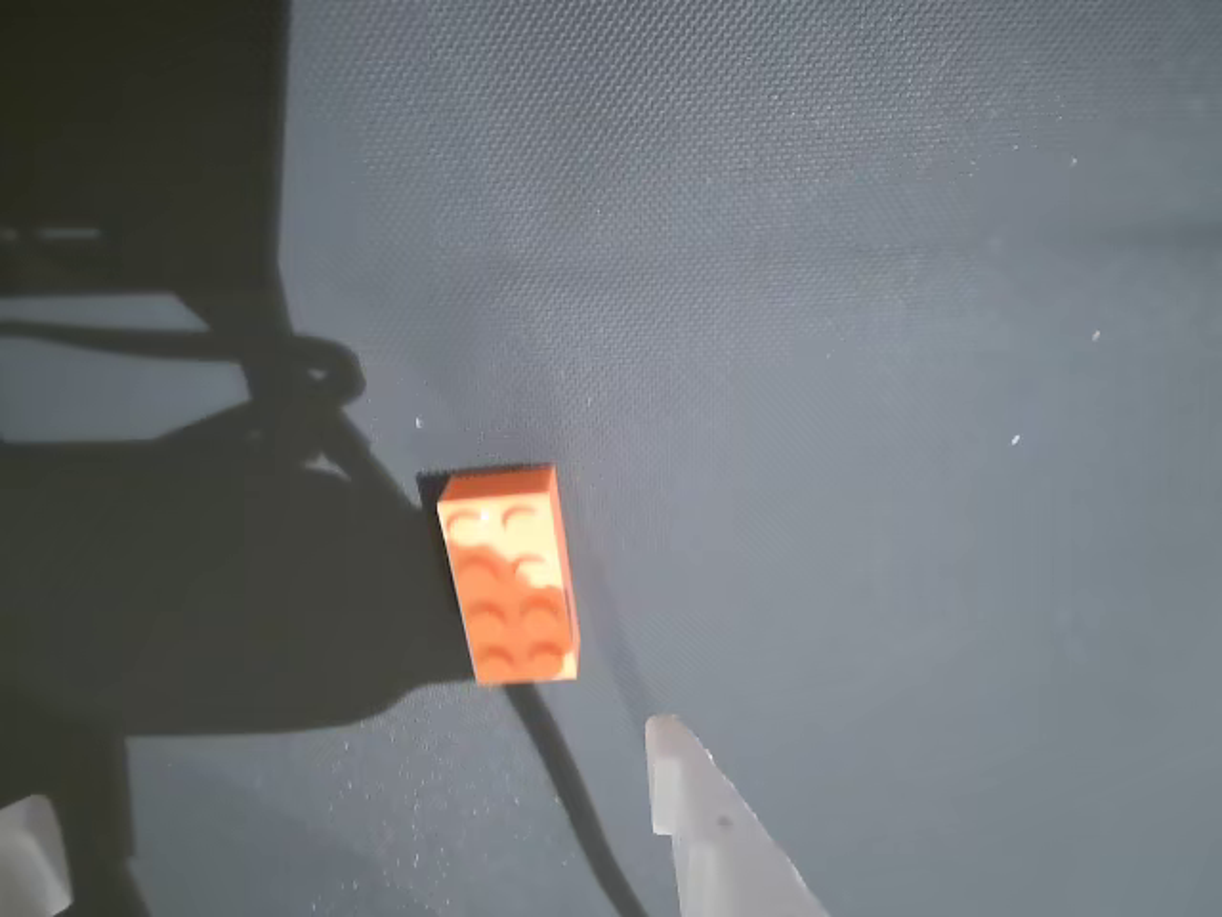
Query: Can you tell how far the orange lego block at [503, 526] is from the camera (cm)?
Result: About 9.8 centimeters from the camera.
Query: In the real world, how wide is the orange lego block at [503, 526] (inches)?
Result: I'd put it at 0.7 inches.
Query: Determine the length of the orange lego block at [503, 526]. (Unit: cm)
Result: About 3.4 centimeters, I think.
